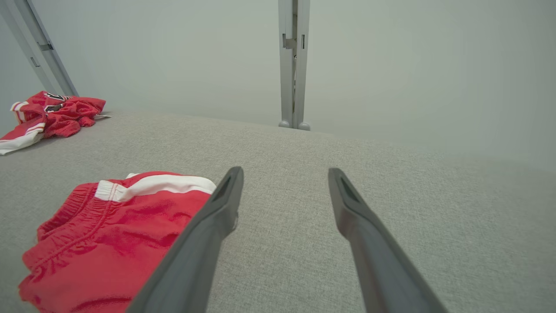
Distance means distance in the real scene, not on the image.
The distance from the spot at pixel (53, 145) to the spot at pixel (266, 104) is 54.1 cm.
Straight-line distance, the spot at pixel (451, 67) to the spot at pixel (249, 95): 57.1 cm.
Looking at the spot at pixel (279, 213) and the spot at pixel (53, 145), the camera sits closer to the spot at pixel (279, 213).
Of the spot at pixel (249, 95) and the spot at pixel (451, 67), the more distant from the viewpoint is the spot at pixel (249, 95).
